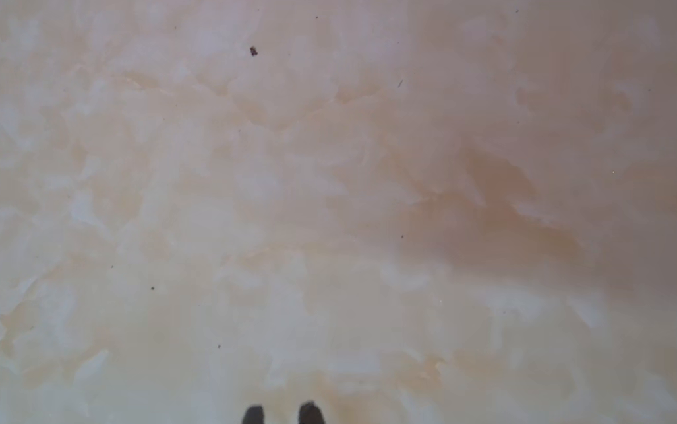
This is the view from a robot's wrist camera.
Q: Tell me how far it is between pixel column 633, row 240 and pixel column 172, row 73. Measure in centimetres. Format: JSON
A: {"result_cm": 19.4}
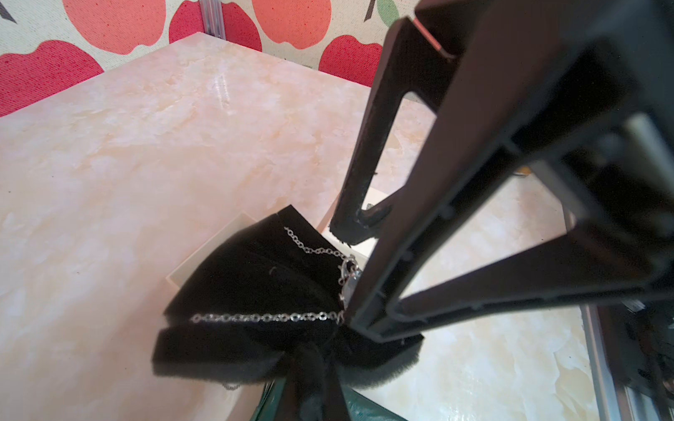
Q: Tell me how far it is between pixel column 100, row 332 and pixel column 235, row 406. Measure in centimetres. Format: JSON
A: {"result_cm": 12.0}
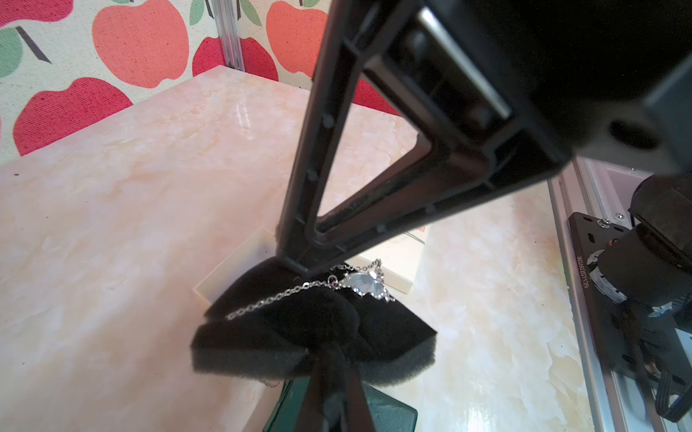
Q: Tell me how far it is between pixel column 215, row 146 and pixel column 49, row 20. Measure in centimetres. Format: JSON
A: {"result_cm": 28.2}
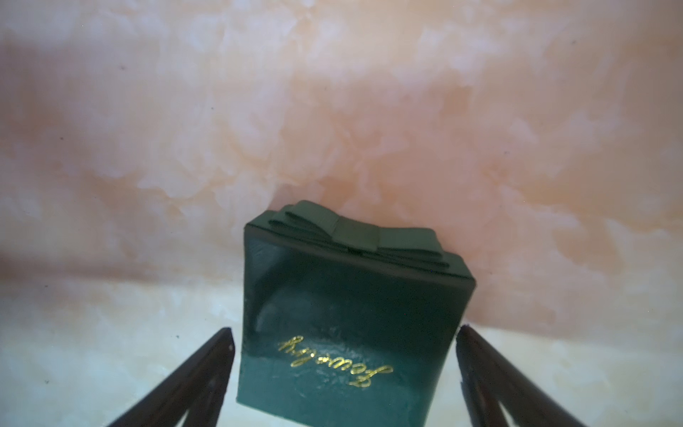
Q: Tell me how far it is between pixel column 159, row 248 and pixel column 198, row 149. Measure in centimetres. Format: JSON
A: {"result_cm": 5.4}
